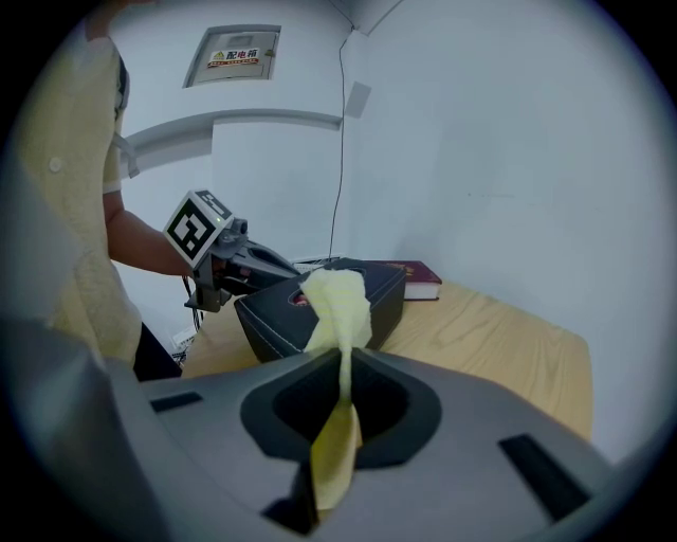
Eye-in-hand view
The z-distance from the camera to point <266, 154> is 0.625 metres.
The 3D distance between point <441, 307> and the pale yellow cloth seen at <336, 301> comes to 0.282 metres.
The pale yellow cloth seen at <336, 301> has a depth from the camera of 0.114 metres.
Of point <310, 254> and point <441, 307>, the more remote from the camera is point <310, 254>.
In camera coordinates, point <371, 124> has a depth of 0.634 metres.
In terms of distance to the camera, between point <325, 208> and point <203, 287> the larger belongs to point <325, 208>.
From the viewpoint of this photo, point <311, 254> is 0.905 metres away.
